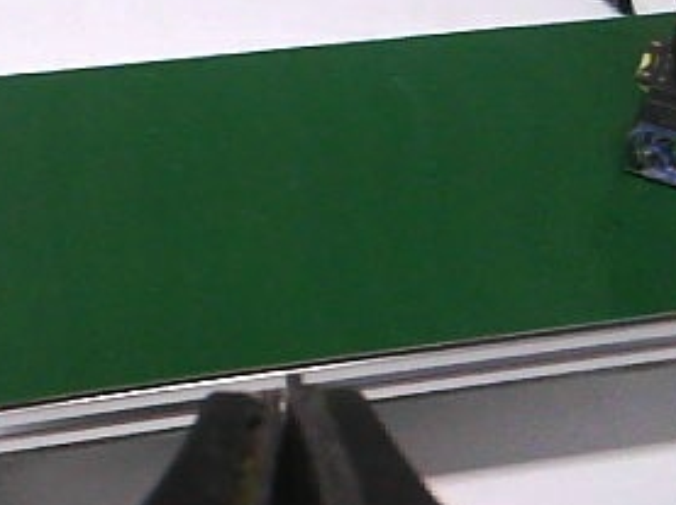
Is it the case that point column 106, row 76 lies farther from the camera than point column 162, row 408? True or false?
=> true
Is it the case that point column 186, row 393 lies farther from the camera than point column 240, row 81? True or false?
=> false
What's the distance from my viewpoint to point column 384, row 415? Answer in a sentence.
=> Point column 384, row 415 lies at roughly 43.2 cm from the camera.
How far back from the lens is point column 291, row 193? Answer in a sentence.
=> The range from the camera to point column 291, row 193 is 40.3 cm.
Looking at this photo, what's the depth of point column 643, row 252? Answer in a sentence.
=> Along the camera's viewing axis, point column 643, row 252 is 39.3 cm out.
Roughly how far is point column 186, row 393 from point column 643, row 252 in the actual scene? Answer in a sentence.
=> The real-world distance between point column 186, row 393 and point column 643, row 252 is approximately 15.5 cm.
